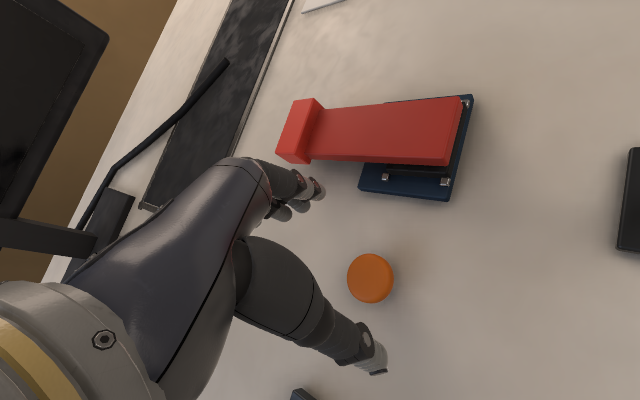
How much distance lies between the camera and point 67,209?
1.281 metres

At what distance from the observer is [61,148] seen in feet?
4.070

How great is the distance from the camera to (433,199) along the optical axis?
0.733 feet

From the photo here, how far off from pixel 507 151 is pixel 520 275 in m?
0.087

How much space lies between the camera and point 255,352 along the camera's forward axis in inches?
11.07

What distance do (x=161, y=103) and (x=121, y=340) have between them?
2.579ft

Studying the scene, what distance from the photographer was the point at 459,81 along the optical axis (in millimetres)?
249

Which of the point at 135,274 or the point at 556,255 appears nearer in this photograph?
the point at 135,274

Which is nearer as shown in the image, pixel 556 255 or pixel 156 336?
pixel 156 336

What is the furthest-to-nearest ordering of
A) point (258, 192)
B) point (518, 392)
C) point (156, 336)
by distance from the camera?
point (518, 392) → point (258, 192) → point (156, 336)

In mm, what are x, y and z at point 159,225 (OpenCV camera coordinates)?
(-48, 8, 87)

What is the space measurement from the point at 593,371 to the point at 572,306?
31 mm

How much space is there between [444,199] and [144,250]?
0.197 meters

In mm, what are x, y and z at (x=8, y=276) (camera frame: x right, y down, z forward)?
(-1264, 311, 1170)

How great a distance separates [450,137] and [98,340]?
0.691 ft

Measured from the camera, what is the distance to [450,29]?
0.896ft

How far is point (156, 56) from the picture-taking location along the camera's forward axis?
896 millimetres

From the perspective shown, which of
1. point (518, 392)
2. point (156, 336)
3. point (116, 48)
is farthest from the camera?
point (116, 48)

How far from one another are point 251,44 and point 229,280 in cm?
52.7

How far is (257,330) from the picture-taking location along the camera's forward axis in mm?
289

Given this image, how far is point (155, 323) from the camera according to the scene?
65mm

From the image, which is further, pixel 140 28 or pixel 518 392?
pixel 140 28

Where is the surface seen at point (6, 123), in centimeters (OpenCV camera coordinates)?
(-54.3, -13.2, 49.9)
